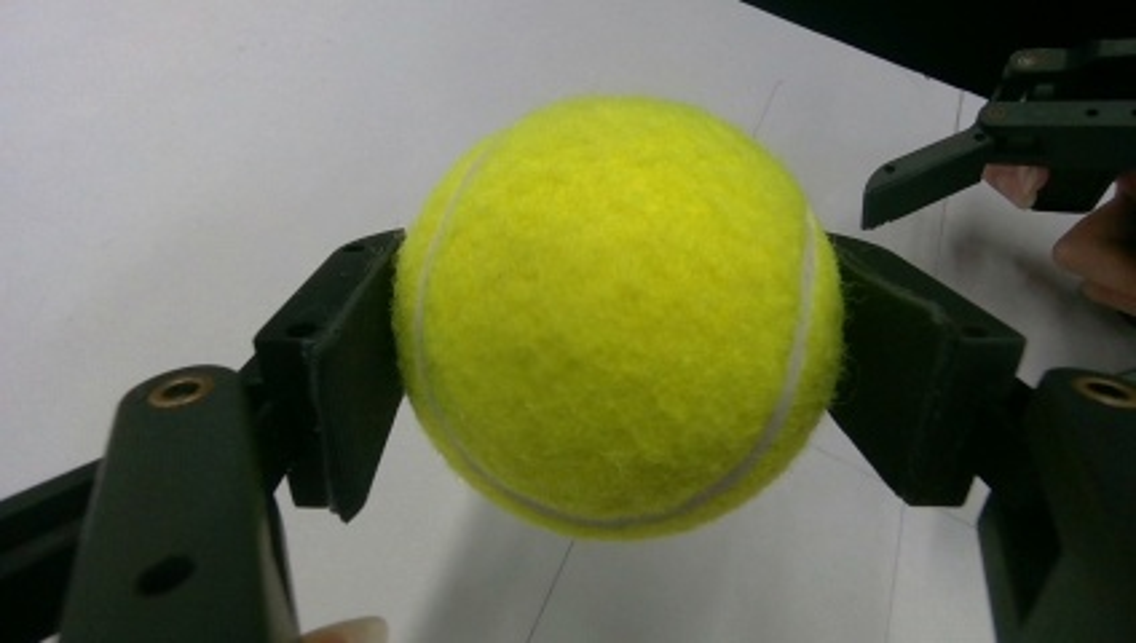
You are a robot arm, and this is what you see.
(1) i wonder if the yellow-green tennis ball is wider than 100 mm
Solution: no
